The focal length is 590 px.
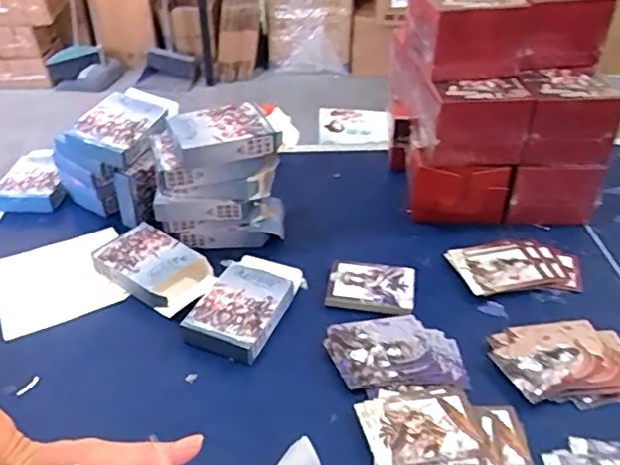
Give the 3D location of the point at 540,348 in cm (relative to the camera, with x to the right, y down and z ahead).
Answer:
(22.2, 11.2, 57.2)

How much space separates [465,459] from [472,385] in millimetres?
90

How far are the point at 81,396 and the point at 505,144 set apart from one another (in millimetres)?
534

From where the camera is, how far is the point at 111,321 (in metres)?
0.611

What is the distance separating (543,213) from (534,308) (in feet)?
0.533

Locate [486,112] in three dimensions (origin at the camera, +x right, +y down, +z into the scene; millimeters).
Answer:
(203, -138, 680)

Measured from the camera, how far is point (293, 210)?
2.643ft

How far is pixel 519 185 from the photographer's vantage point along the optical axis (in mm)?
728

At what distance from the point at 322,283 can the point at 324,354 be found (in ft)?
0.360

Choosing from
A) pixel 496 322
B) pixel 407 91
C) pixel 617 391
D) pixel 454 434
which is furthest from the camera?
pixel 407 91

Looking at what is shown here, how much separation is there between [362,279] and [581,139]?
315 millimetres

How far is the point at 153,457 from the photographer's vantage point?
14.00 inches

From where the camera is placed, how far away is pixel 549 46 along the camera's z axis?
76.2 cm

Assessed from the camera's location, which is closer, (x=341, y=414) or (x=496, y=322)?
(x=341, y=414)

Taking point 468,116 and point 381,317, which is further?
point 468,116

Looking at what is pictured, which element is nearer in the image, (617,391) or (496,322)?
(617,391)

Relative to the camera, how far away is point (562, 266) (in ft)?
2.231

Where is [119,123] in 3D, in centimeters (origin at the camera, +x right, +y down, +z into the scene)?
(-22.5, -12.8, 69.9)

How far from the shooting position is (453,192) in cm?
71.2

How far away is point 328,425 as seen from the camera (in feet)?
1.669

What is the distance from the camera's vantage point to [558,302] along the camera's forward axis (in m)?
0.643

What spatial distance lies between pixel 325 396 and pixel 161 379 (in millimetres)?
156

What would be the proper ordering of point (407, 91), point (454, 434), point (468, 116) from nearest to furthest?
1. point (454, 434)
2. point (468, 116)
3. point (407, 91)
